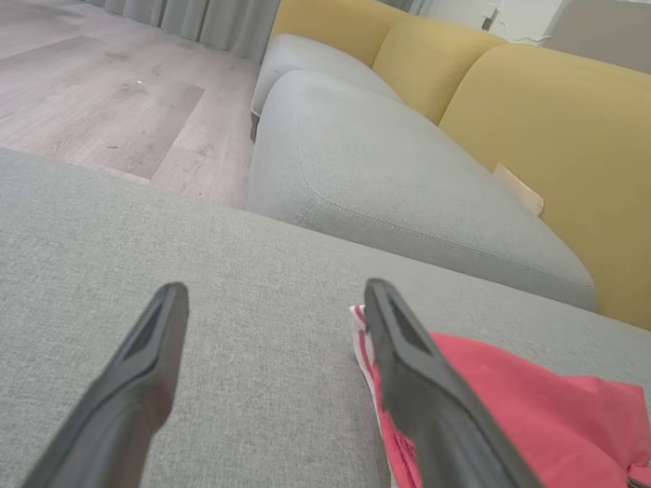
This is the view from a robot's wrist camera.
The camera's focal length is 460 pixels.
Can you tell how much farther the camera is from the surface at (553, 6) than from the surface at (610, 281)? Roughly 0.98 metres farther from the camera.
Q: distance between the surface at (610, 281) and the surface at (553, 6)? Around 1.43 metres.
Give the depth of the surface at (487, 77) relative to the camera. It's about 1.49 metres away.
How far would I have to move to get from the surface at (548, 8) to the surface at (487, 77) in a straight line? Estimated: 0.63 metres.
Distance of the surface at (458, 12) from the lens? 2.65 metres, roughly.
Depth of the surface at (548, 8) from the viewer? I'd say 1.85 metres.
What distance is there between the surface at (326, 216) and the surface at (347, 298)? Around 0.32 metres, point to point.
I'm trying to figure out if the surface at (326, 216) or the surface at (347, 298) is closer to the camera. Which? The surface at (347, 298) is closer.
